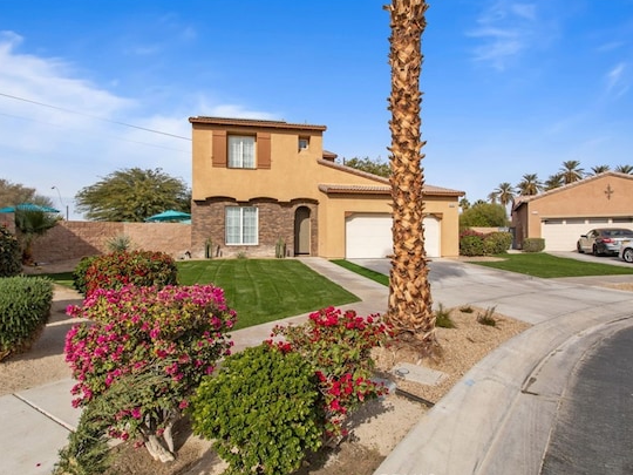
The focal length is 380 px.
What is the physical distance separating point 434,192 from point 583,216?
14.5 metres

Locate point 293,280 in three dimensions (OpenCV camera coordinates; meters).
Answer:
(-0.78, 1.47, 12.67)

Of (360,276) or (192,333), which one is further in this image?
(360,276)

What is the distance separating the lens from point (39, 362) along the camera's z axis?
17.2 ft

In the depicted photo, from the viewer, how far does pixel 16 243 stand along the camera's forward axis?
6.78 meters

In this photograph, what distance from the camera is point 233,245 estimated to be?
65.5ft

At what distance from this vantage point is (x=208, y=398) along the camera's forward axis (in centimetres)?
262

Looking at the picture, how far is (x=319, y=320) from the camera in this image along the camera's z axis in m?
3.55

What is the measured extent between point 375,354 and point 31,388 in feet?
14.6

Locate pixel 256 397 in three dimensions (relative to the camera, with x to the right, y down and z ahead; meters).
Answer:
(-0.41, 1.07, 2.51)

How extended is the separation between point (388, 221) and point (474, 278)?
6939 mm

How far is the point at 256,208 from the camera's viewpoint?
2019cm

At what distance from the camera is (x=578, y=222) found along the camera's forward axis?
27.2 m

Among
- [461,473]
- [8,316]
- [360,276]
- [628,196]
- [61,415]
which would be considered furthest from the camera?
[628,196]

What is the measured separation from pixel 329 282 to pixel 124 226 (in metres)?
14.6

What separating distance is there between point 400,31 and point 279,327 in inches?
193

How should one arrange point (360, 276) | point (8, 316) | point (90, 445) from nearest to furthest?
point (90, 445) → point (8, 316) → point (360, 276)

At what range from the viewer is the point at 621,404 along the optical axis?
4.60 metres

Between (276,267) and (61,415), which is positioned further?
(276,267)

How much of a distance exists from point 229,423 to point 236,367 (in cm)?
43

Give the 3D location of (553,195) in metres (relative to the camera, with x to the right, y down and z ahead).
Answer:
(17.47, -3.10, 27.79)

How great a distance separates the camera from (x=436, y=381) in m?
4.85

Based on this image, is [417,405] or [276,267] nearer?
[417,405]
